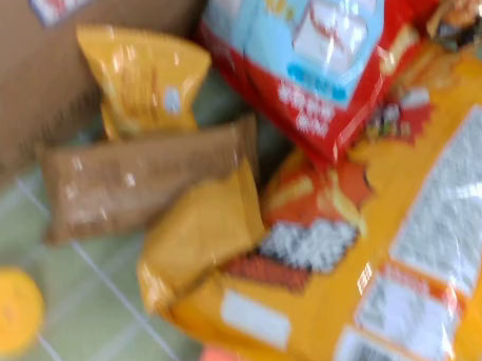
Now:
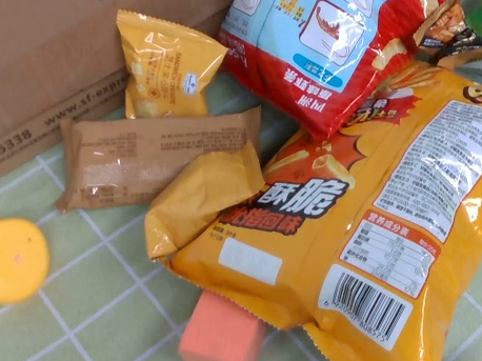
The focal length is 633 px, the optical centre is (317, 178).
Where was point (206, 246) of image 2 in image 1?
[208, 301]
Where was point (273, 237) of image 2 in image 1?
[279, 294]
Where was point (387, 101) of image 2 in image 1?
[400, 112]
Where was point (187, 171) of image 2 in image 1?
[179, 207]
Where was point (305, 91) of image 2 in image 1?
[304, 108]
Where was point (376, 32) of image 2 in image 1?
[382, 28]
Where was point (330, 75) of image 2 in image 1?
[332, 87]
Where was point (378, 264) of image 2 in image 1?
[397, 330]
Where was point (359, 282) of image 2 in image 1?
[377, 353]
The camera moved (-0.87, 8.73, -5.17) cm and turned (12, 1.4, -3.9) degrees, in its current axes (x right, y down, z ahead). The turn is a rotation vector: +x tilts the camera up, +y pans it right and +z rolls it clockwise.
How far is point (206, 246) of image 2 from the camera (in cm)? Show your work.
Match in image 1: (208, 301)
Lens distortion: small
Without the rotation = (208, 301) rotated by (-12, -1.4, 3.9) degrees = (171, 438)
Shift in y = 438 - 246 = 192 px
Pixels from centre = 438 - 178 = 260 px
Depth = (focal length × move down - pixels from centre × move ahead) / shift = (633 × 8.73 - 260 × (-5.17)) / 192 = (5526.09 - (-1344.2)) / 192 = 6870.29 / 192 = 35.8 cm
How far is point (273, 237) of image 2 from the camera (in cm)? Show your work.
Match in image 1: (279, 294)
Lens distortion: small
Without the rotation = (279, 294) rotated by (-12, -1.4, 3.9) degrees = (247, 435)
Shift in y = 435 - 237 = 198 px
Pixels from centre = 435 - 178 = 257 px
Depth = (focal length × move down - pixels from centre × move ahead) / shift = (633 × 8.73 - 257 × (-5.17)) / 198 = (5526.09 - (-1328.69)) / 198 = 6854.78 / 198 = 34.6 cm
